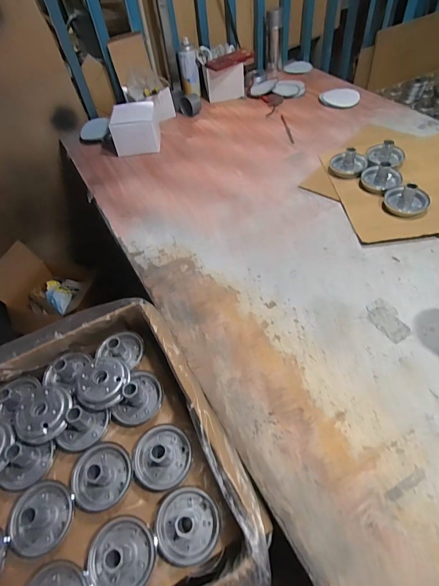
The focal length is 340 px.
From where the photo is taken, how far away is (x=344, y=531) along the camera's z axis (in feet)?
1.42

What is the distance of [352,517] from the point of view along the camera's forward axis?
0.44 meters

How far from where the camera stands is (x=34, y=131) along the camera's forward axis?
1.23 meters

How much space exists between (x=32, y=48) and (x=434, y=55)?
82.54 inches

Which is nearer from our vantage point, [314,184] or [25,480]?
[25,480]

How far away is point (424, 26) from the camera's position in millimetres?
1777

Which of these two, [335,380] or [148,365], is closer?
[335,380]

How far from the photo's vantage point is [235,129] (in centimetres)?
114.5

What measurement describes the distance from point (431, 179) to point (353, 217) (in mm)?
255

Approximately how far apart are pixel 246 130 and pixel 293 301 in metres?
0.73

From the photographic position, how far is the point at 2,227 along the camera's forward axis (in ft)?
4.44

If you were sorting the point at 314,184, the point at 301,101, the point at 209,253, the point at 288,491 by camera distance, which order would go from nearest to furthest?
1. the point at 288,491
2. the point at 209,253
3. the point at 314,184
4. the point at 301,101

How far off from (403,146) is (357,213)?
324mm

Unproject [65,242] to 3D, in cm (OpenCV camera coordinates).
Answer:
(-67.1, -21.8, 147.4)

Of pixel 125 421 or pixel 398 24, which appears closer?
pixel 125 421

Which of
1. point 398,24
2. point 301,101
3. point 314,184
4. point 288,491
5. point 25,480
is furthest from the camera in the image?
point 398,24

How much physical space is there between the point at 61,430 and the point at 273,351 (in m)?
0.38

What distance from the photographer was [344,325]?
61.5cm

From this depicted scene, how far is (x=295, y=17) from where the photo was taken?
1.48m

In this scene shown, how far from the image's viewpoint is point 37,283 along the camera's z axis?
53.22 inches

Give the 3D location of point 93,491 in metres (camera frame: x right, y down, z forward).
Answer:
(-0.195, 0.307, 0.525)

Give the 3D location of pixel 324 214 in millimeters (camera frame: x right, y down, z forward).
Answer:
(253, -188, 816)

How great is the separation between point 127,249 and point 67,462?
457mm
